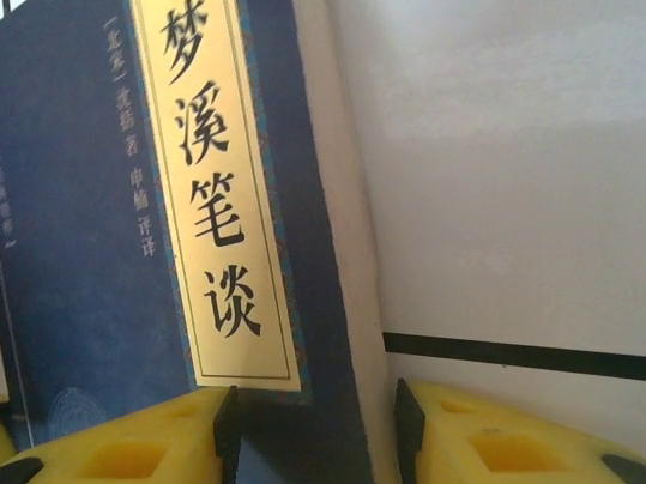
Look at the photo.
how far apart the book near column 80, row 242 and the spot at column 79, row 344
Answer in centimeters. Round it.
around 3 cm
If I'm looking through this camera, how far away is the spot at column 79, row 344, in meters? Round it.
around 0.13 m
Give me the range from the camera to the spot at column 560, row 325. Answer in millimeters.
around 81 mm
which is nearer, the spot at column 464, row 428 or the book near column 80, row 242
the spot at column 464, row 428
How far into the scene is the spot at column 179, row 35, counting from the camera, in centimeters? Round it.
around 10 cm
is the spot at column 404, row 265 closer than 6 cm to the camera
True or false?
false
